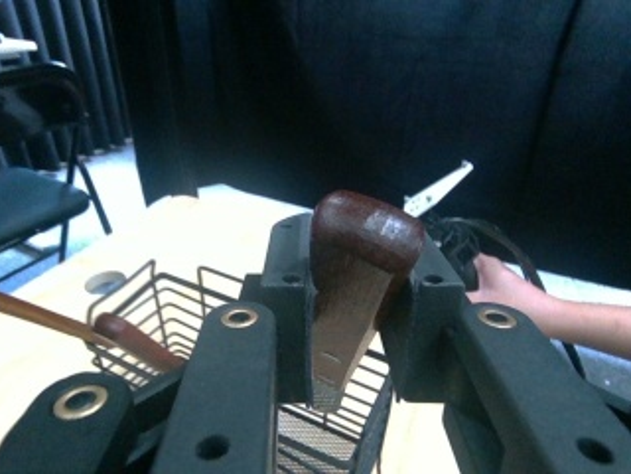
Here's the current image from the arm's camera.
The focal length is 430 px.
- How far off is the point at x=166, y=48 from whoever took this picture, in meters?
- about 1.350m
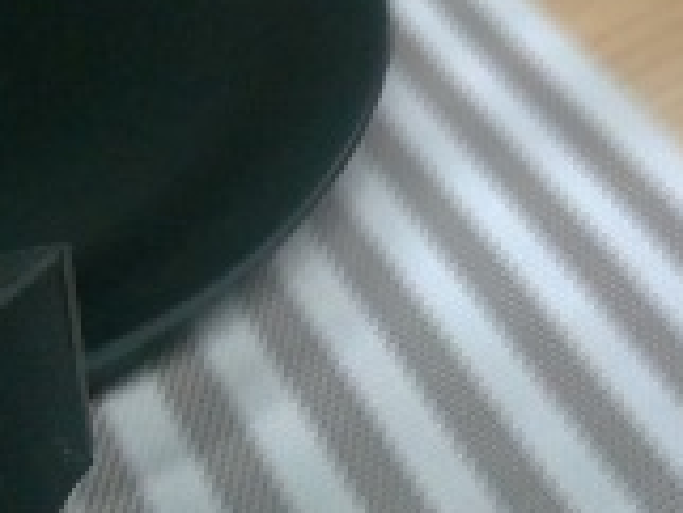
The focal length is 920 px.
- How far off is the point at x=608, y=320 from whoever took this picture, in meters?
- about 0.200m
